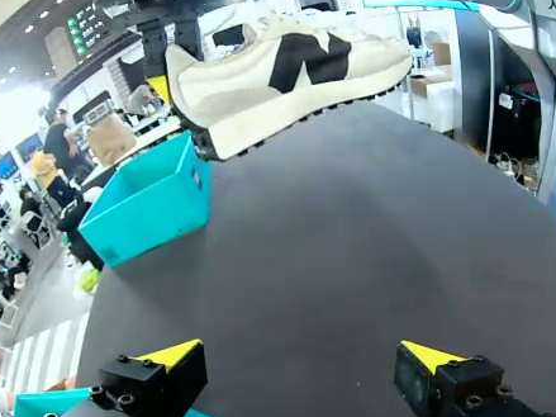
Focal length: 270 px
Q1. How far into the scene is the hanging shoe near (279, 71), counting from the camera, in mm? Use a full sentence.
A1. Along the camera's viewing axis, the hanging shoe near (279, 71) is 215 millimeters out.

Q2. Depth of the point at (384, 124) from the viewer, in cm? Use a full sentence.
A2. The point at (384, 124) is at a depth of 75.3 centimeters.

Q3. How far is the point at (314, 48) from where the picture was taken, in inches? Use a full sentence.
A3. The range from the camera to the point at (314, 48) is 8.6 inches.

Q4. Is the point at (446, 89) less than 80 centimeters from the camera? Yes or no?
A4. No.

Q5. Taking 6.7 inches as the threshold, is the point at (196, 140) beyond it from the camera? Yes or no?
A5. Yes.

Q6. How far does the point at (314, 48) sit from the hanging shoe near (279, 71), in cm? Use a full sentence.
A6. The Euclidean distance from the hanging shoe near (279, 71) to the point at (314, 48) measures 4.4 centimeters.

